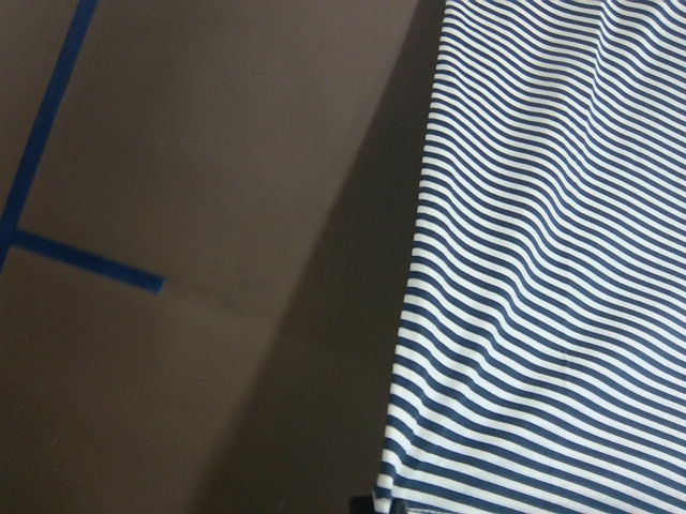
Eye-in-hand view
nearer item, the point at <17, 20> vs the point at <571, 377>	the point at <571, 377>
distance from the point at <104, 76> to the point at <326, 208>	15 centimeters
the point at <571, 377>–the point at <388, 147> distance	15 centimeters
